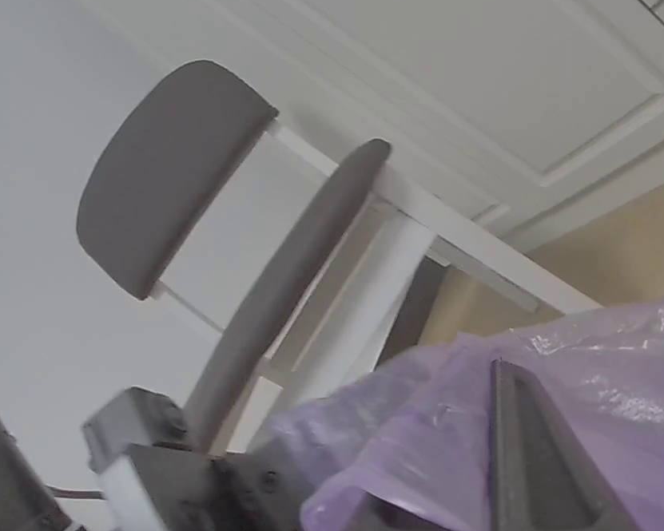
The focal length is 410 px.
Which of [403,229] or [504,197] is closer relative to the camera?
[403,229]

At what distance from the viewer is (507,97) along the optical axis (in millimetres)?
536

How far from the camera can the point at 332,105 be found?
0.760 m

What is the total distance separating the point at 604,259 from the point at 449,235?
0.442m

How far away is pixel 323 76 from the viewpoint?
27.74 inches

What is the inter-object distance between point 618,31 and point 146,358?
1130 millimetres

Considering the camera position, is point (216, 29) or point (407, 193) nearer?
point (407, 193)

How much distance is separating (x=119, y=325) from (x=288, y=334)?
0.831m

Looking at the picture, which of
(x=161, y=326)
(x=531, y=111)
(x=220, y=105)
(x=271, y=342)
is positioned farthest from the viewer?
(x=161, y=326)

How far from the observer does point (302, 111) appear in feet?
2.699

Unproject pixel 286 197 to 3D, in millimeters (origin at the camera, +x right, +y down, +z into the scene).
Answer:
(-120, -170, 1096)

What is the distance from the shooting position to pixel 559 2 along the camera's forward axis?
37.3cm

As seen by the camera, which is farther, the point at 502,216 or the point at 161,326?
the point at 161,326

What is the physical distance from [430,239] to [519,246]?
614mm

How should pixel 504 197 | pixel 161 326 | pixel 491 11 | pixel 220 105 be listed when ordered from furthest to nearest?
pixel 161 326 > pixel 504 197 > pixel 220 105 > pixel 491 11

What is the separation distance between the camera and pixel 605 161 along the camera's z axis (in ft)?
1.756

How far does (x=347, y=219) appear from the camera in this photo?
316mm

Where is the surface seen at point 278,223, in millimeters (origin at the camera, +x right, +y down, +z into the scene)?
(-138, -104, 1101)

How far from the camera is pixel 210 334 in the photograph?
0.717 m

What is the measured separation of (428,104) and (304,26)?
9.76 inches

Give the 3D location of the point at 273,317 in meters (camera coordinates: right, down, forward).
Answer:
(-0.043, 0.039, 0.325)

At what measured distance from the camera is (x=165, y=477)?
0.119 m

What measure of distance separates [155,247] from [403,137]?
18.34 inches
